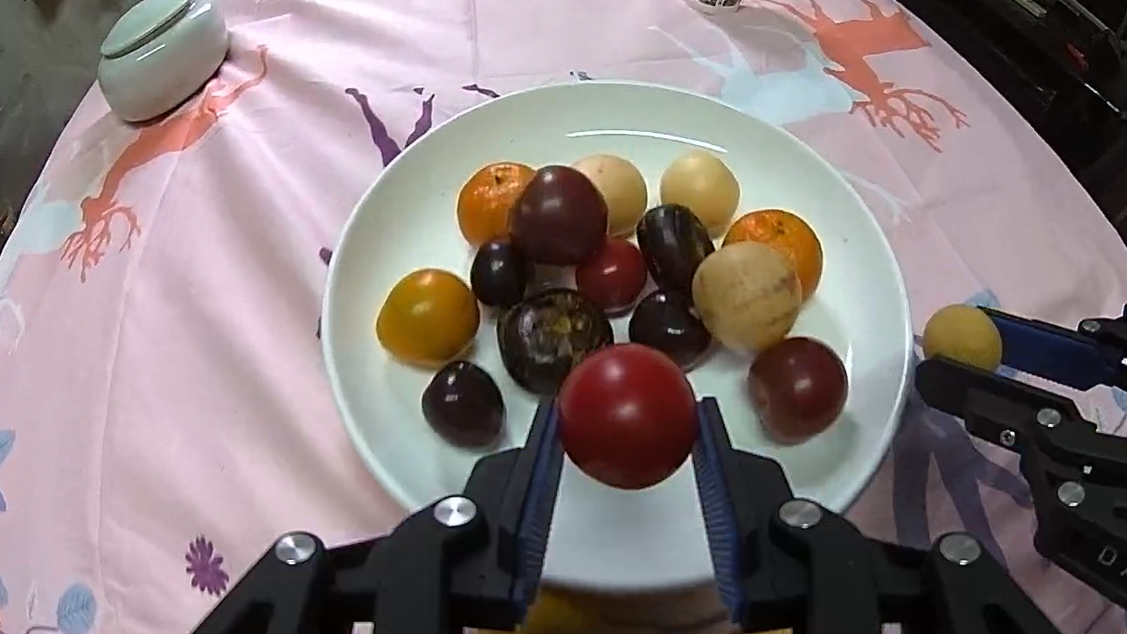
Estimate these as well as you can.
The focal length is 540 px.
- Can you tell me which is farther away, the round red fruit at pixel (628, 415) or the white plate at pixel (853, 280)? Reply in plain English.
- Comparing the round red fruit at pixel (628, 415) with the white plate at pixel (853, 280), the object at greater depth is the white plate.
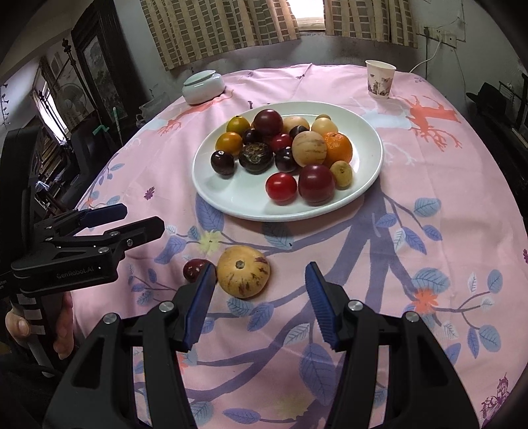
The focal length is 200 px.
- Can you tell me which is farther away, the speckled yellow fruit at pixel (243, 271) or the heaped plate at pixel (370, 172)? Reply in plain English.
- Comparing the speckled yellow fruit at pixel (243, 271) with the heaped plate at pixel (370, 172), the object at greater depth is the heaped plate.
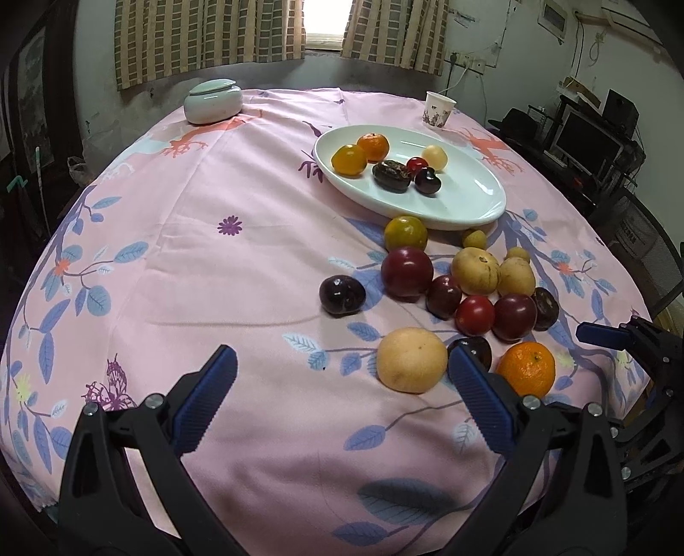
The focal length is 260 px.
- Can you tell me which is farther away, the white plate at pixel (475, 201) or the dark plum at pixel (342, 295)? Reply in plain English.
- Comparing the white plate at pixel (475, 201) with the dark plum at pixel (342, 295), the object at greater depth is the white plate.
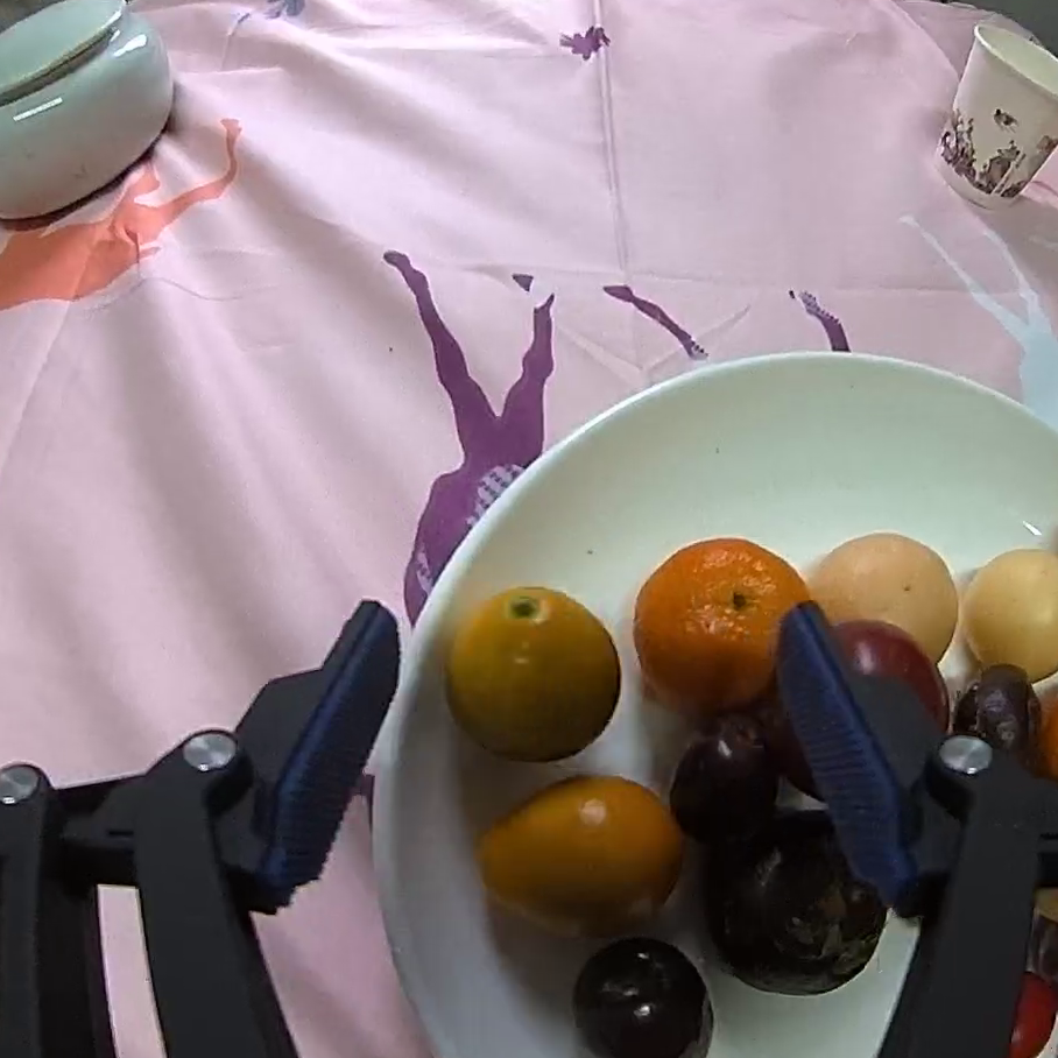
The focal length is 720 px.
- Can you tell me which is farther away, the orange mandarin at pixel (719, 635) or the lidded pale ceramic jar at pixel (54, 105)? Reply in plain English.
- Comparing the orange mandarin at pixel (719, 635) with the lidded pale ceramic jar at pixel (54, 105), the object at greater depth is the lidded pale ceramic jar.
